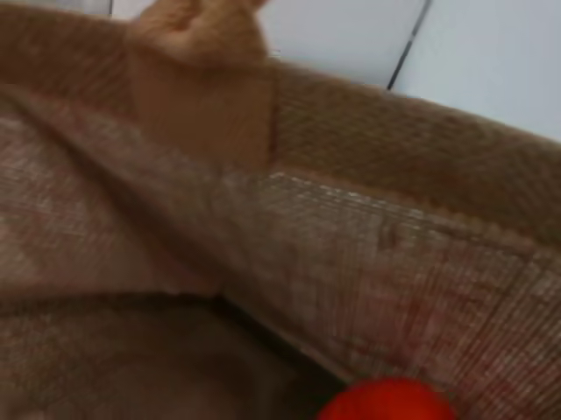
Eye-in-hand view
Q: camera to the spot at (326, 37) distance pls
Use a full sentence.
A: In this image, the depth of the spot at (326, 37) is roughly 26.2 inches.
Q: The spot at (543, 87) and the spot at (328, 21): which of them is farther from the lens? Use a full sentence.
A: Between the spot at (543, 87) and the spot at (328, 21), the object deeper in the scene is the spot at (328, 21).
Q: Tell me the distance from the viewpoint to the spot at (404, 16). Use a full sentence.
A: The depth of the spot at (404, 16) is 26.0 inches.
Q: The spot at (394, 22) — depth? Use a full sentence.
A: The distance from the camera to the spot at (394, 22) is 26.2 inches.
Q: What's the length of the vector from the spot at (404, 16) to the spot at (394, 22)? Use a full sentence.
A: The actual distance between the spot at (404, 16) and the spot at (394, 22) is close to 0.6 inches.
Q: depth of the spot at (365, 24)
Use a full sentence.
A: The distance from the camera to the spot at (365, 24) comes out to 26.0 inches.
Q: Estimate, in the real 3D scene, the distance from the spot at (328, 21) to the spot at (543, 87). Use a full sentence.
A: The direct distance between the spot at (328, 21) and the spot at (543, 87) works out to 10.9 inches.
